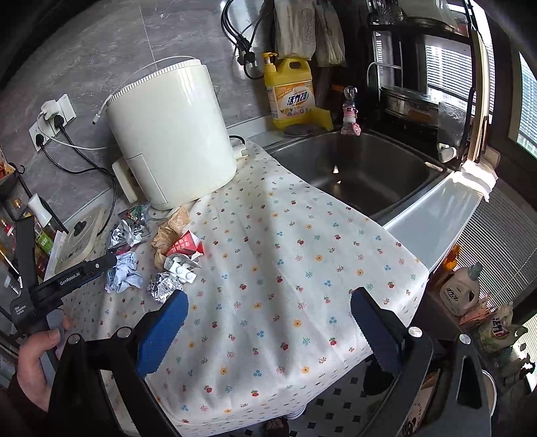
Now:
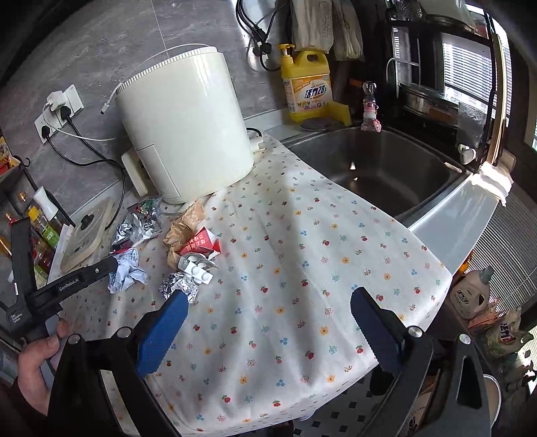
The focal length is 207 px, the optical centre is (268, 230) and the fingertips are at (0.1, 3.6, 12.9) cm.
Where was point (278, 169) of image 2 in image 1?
[259, 175]
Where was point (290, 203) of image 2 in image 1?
[268, 207]
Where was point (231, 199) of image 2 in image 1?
[214, 204]
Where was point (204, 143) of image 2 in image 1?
[189, 152]
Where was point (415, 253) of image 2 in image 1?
[389, 250]
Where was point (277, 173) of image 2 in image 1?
[258, 179]
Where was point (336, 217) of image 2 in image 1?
[311, 218]
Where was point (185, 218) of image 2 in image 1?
[171, 222]
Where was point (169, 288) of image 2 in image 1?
[156, 286]
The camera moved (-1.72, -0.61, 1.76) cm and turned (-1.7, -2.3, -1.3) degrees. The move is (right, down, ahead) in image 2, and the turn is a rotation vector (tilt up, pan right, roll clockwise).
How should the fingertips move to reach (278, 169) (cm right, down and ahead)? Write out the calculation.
In image 1: (259, 175)
Lens distortion: small
Corrected for the turn = (259, 175) rotated by (1.7, 2.3, 1.3) degrees = (269, 168)
Disparity in x = 269 − 278 = -9 px, too small to triangulate
Depth ≈ 35.4 cm
Right of the camera ≈ 1.8 cm
Down from the camera ≈ -10.7 cm
From the fingertips = (right, down, depth) − fingertips = (1.8, -10.7, 35.4) − (0.1, 3.6, 12.9) = (1.7, -14.3, 22.5) cm
Would closing now pinch that exact spot? no
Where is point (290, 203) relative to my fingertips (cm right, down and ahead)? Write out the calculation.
In image 1: (268, 207)
Lens distortion: small
Corrected for the turn = (268, 207) rotated by (1.7, 2.3, 1.3) degrees = (277, 201)
Disparity in x = 277 − 290 = -13 px
Pixels from centre = 277 − 268 = 9 px
Depth = (focal length × move right − pixels from centre × move ahead) ÷ disparity = (207 × (-1.72) − 9 × 1.76) ÷ (-13) = (-356.04 − 15.84) ÷ (-13) = -371.88 ÷ (-13) = 28.6 cm
Right of the camera = (x − centre x) × depth ÷ focal length = (290 − 268) × 28.6 ÷ 207 = 3.0 cm
Down from the camera = (y − centre y) × depth ÷ focal length = (203 − 230) × 28.6 ÷ 207 = -3.7 cm
From the fingertips = (right, down, depth) − fingertips = (3.0, -3.7, 28.6) − (0.1, 3.6, 12.9) = (2.9, -7.3, 15.7) cm
Would closing now pinch that exact spot? no
